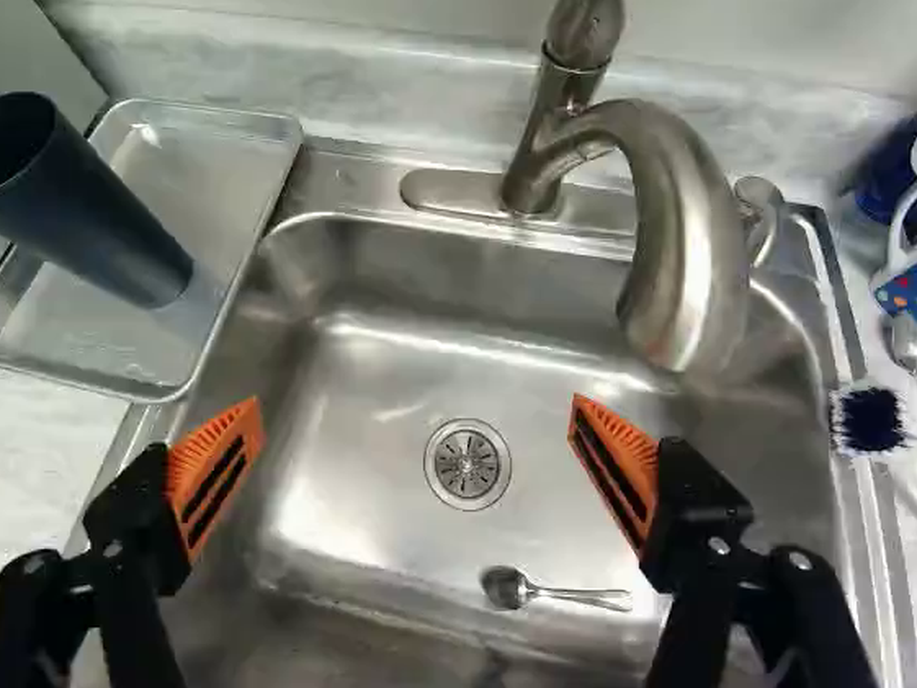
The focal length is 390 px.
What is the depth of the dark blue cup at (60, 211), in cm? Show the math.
Actual span ≈ 8.0 cm
Endpoints: (38, 253), (94, 151)
Span in the image = √((94 - 38)² + (253 - 151)²) = 116 px
Depth = focal length × actual span / span in the image = 390 × 8.0 / 116 = 26.9 cm
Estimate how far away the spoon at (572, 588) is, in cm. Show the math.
Actual span ≈ 16.8 cm
Endpoints: (481, 587), (626, 590)
Span in the image = √((626 - 481)² + (590 - 587)²) = 145 px
Depth = focal length × actual span / span in the image = 390 × 16.8 / 145 = 45.2 cm
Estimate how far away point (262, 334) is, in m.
0.447
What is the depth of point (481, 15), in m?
0.353
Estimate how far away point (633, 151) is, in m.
0.181
